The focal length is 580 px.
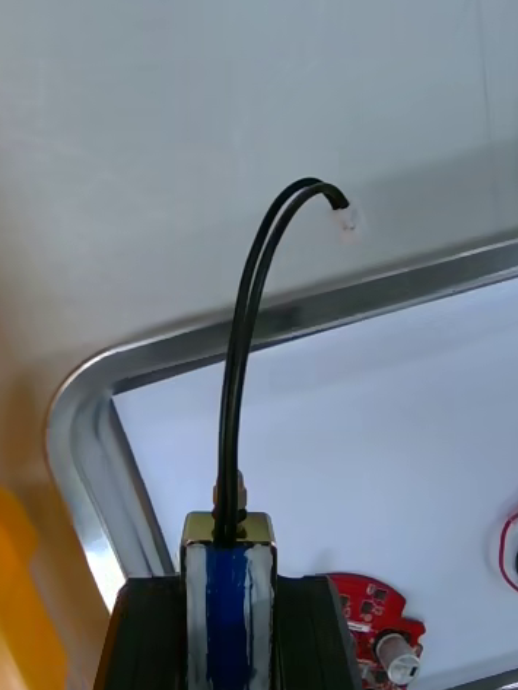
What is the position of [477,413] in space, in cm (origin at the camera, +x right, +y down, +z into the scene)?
(9.5, 3.0, 25.5)

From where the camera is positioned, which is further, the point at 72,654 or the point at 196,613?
the point at 72,654

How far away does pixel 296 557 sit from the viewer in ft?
0.868

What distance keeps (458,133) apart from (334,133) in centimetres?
4.8

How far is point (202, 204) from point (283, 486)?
124 millimetres

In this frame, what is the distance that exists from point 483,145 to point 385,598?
0.207m

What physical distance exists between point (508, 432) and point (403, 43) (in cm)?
16.9

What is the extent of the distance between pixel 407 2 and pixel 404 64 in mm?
21

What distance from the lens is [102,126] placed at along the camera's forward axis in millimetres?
196

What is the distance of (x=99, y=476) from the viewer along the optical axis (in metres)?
0.217

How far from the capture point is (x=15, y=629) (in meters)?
0.190

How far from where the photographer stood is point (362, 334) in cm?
23.4

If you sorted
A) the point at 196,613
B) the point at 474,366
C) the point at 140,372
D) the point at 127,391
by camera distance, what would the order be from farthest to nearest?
the point at 474,366 → the point at 127,391 → the point at 140,372 → the point at 196,613

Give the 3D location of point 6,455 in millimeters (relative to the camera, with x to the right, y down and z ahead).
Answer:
(-103, 45, 229)

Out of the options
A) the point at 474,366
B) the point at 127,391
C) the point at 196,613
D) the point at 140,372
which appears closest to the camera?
the point at 196,613

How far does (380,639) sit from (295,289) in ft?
0.582

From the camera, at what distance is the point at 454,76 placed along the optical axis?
0.210 metres

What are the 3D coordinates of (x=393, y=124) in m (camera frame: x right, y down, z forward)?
(0.050, -0.082, 0.212)

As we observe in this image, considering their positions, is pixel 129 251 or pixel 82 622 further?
pixel 82 622

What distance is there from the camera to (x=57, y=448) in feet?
0.655

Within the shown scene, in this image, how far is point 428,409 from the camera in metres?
0.250

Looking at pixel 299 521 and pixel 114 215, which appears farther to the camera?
pixel 299 521

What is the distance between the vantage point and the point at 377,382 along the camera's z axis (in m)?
0.242
